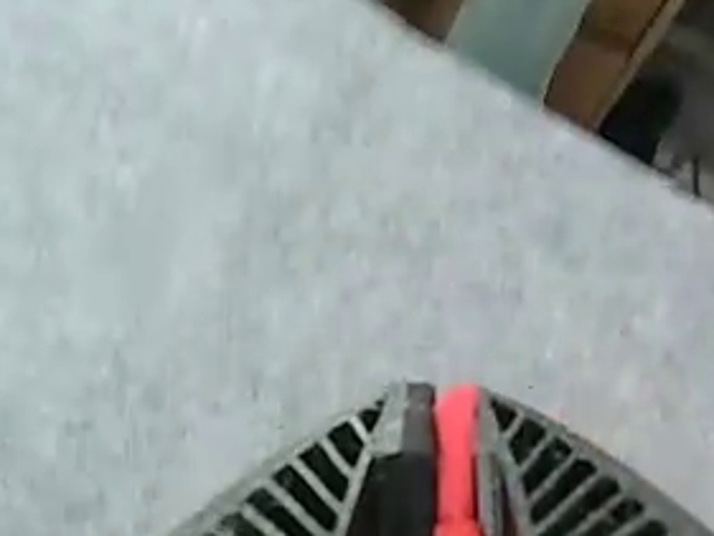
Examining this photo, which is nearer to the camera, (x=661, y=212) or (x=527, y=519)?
(x=527, y=519)

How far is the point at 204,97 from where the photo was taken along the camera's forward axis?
0.51 meters

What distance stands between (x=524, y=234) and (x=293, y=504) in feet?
1.38

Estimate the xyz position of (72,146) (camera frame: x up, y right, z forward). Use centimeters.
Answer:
(4.9, -11.3, 48.2)

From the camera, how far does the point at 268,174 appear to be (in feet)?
1.65

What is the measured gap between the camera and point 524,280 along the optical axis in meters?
0.51

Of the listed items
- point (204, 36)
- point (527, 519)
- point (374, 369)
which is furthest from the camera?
point (204, 36)

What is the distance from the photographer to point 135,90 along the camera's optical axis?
1.654ft

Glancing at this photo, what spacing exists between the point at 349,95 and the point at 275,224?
0.272 feet

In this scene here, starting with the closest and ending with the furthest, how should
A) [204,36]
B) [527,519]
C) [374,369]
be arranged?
[527,519], [374,369], [204,36]

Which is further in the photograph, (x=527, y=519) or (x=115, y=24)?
(x=115, y=24)

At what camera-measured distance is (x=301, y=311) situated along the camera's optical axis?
471 mm

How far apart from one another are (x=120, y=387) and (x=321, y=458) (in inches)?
12.84

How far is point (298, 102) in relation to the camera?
525 mm

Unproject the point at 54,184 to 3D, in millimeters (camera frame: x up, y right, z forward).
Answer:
(33, -117, 471)

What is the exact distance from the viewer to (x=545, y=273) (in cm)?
51.5

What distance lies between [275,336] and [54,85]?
141mm

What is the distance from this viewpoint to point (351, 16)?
56.2 centimetres

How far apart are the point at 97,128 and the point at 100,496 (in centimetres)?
15.6

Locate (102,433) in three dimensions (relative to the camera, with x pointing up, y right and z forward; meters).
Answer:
(-0.057, -0.088, 0.425)

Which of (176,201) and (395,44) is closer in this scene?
(176,201)

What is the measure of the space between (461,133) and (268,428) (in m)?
0.18

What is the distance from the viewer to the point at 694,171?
1.57 m
